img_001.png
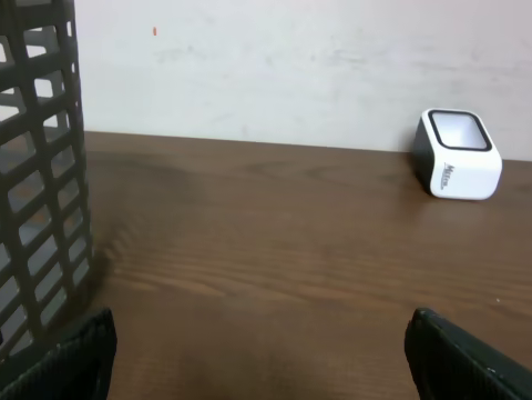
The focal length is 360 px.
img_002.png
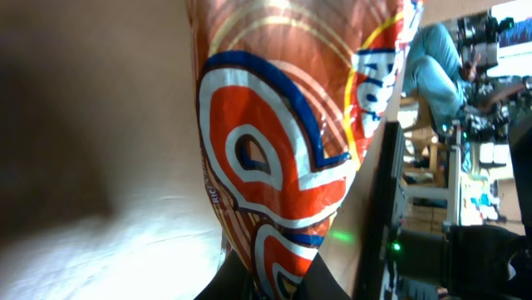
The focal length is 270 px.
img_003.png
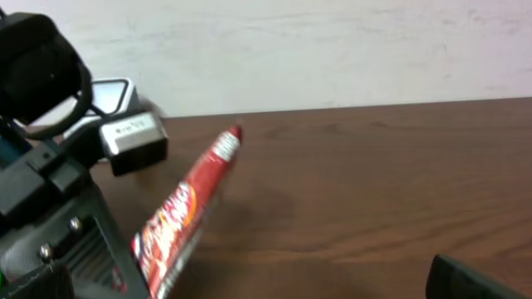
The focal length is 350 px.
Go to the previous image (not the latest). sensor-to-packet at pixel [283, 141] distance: 2.2 inches
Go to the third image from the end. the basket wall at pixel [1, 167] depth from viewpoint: 6.9 inches
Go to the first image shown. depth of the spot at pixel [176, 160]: 21.1 inches
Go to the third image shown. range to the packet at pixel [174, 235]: 8.4 inches
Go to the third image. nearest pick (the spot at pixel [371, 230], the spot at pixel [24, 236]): the spot at pixel [24, 236]
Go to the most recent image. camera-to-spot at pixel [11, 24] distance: 8.9 inches
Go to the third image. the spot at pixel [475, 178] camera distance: 16.1 inches
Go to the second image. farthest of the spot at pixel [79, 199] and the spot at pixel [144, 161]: the spot at pixel [144, 161]
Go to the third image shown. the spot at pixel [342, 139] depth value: 20.0 inches
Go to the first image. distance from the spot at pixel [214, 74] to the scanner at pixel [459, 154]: 14.5 inches
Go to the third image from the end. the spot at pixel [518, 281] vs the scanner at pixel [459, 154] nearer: the spot at pixel [518, 281]
